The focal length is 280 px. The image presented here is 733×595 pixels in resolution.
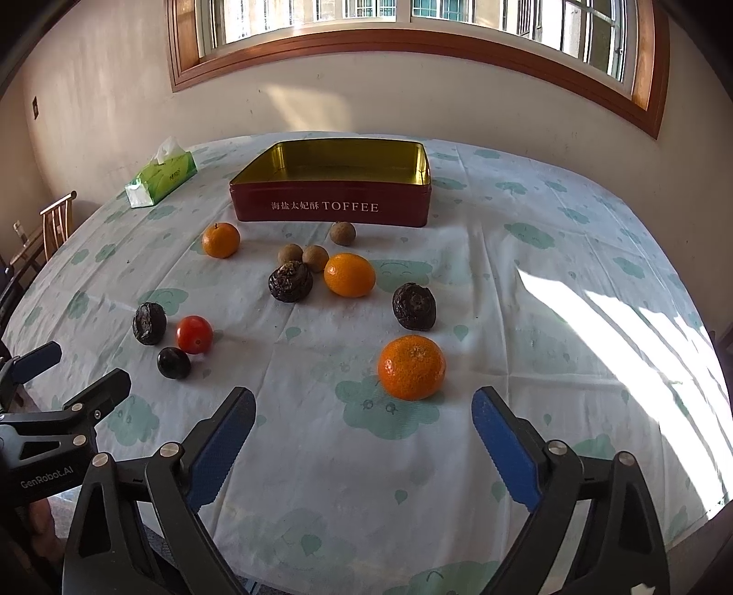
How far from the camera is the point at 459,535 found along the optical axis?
11.4 centimetres

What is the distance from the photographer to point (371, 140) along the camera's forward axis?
1.208ft

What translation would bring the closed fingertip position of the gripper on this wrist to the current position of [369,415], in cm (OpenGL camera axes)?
(0.2, -2.9, -3.8)

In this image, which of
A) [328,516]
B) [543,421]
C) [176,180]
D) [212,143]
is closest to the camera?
[328,516]

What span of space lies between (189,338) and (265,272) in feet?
0.32

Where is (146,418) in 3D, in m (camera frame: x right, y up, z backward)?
(-0.165, -0.081, -0.154)

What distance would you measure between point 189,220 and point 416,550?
43.8cm

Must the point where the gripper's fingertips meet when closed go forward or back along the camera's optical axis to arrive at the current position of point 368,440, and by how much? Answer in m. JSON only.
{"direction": "forward", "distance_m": 0.027}

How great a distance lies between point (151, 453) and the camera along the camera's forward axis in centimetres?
13.7

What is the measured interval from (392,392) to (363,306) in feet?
0.27

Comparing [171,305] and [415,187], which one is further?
[415,187]

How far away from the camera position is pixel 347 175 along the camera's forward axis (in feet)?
1.28

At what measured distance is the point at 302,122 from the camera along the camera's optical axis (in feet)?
2.18

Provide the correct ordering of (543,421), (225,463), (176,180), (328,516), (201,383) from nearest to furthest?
(225,463), (328,516), (543,421), (201,383), (176,180)

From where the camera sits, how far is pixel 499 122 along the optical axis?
21.29 inches

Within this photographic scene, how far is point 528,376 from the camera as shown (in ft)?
0.59

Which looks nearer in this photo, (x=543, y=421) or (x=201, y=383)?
(x=543, y=421)

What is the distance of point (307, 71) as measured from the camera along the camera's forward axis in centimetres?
54.2

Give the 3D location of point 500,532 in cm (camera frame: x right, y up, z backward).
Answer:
(7.9, -13.0, -11.2)

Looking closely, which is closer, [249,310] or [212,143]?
[249,310]

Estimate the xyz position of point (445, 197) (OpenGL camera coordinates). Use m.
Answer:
(0.108, 0.153, -0.347)

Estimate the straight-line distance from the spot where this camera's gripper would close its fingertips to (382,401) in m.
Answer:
0.05

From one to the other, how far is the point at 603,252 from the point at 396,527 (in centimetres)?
41.6

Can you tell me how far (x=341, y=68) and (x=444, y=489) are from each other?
835 mm

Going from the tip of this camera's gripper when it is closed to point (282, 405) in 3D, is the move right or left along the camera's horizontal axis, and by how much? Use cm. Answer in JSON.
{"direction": "left", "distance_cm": 5.4}

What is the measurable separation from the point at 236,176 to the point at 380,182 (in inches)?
7.05

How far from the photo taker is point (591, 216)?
0.36m
